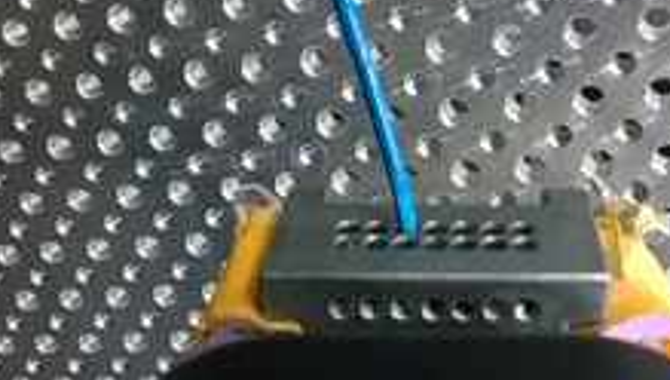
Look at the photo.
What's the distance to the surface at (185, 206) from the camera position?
324 mm.

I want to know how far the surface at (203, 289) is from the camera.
337 mm.

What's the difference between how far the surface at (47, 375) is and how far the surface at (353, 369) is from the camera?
301 mm.

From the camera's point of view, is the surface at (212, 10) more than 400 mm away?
Nope.

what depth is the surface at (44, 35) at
313 mm.

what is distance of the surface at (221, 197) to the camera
317 mm.

